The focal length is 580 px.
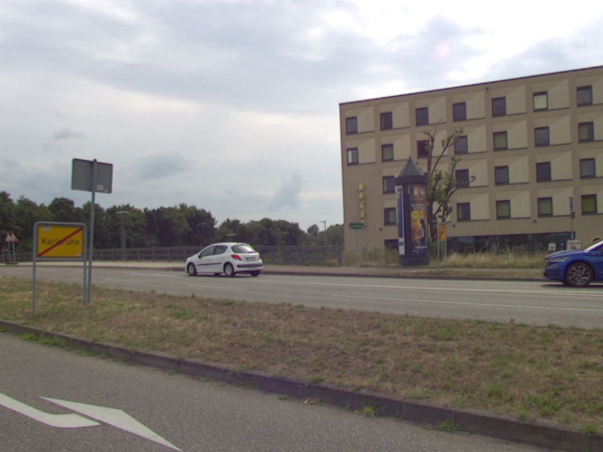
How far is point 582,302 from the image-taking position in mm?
12427

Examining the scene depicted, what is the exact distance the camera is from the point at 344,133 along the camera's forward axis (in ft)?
174

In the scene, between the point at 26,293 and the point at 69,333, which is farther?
the point at 26,293

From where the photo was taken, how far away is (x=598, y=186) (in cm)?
4547

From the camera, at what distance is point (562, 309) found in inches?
425

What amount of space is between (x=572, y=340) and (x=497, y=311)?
4.29m

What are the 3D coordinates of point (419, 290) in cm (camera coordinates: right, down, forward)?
(343, 182, 1701)

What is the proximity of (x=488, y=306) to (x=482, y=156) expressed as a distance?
3935 cm

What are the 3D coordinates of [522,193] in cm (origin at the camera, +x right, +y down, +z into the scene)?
(1780, -253, 4746)

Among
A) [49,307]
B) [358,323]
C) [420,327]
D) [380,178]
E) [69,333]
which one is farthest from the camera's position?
[380,178]

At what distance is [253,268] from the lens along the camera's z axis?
23.7 m

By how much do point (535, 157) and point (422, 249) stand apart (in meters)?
23.2

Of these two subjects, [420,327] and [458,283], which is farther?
[458,283]

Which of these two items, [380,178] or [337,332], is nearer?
[337,332]

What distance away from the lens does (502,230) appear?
1886 inches

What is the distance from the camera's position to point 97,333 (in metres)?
8.95

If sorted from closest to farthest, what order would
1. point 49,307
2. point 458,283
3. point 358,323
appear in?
1. point 358,323
2. point 49,307
3. point 458,283

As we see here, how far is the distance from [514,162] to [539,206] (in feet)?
13.2

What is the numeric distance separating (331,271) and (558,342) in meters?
22.1

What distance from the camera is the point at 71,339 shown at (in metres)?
8.67

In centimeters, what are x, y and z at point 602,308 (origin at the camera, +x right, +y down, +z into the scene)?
(564, 151, 1107)

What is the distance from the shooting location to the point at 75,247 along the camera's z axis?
11.3 m

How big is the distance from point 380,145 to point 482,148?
28.3 ft
